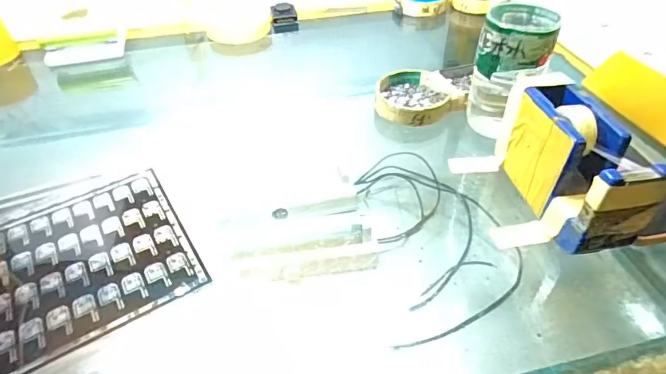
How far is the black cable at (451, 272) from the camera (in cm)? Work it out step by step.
Edge pixels: (398, 151), (440, 339)
Physical size ≈ 25.2 cm
Size in pixels = √((440 − 398)² + (339 − 151)²) = 193 px
Focal length ≈ 430 px
Depth = focal length × physical size ÷ size in pixels = 430 × 25.2 ÷ 193 = 56.1 cm
